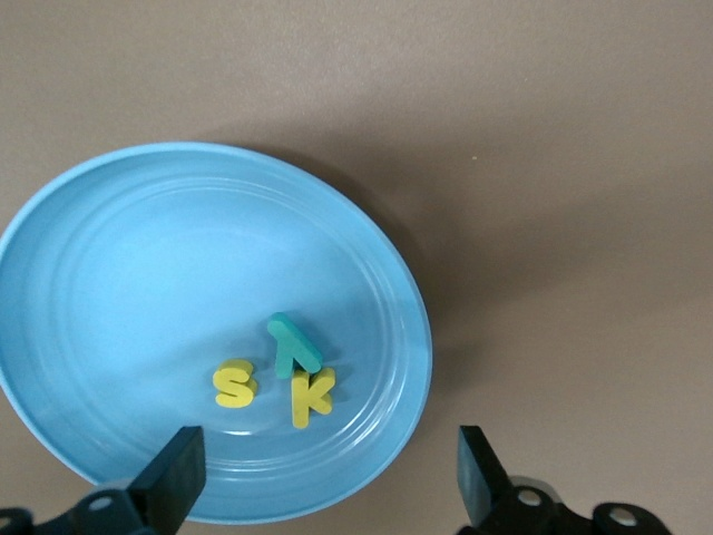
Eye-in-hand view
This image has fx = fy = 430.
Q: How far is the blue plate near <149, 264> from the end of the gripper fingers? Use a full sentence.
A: The distance separating the blue plate near <149, 264> from the fingertips is 4.5 inches.
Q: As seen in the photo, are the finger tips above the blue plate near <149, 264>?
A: No.
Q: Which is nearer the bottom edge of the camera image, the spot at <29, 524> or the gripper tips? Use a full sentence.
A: The spot at <29, 524> is closer to the bottom edge than the gripper tips.
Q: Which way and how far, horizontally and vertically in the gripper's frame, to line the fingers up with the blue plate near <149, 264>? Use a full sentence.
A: In the gripper's frame, pointing the fingers straight at the blue plate near <149, 264> calls for a shift of 3.4 inches left and 2.5 inches up.
